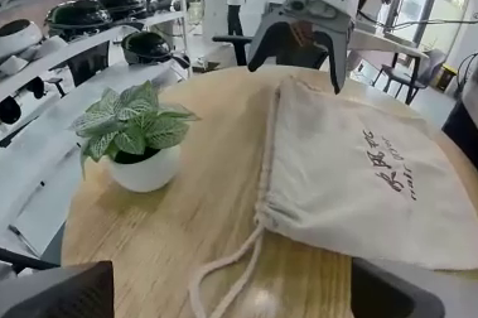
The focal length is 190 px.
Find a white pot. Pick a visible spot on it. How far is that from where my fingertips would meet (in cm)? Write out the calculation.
Where the fingertips would meet: at (248, 257), depth ≈ 11.0 cm
White pot: at (151, 174), depth ≈ 13.9 cm
Ahead = object depth − fingertip depth = 13.9 − 11.0 = 2.9 cm
Right of the fingertips ≈ -7.2 cm
Down from the fingertips ≈ -4.9 cm
Straight-line distance = √(ahead² + right² + down²) = √(2.9² + (-7.2)² + (-4.9)²) = 9.2 cm
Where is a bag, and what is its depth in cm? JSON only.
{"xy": [356, 178], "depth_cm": 16.8}
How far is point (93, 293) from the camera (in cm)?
7.5
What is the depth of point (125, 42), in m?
1.244
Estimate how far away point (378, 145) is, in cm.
21.1
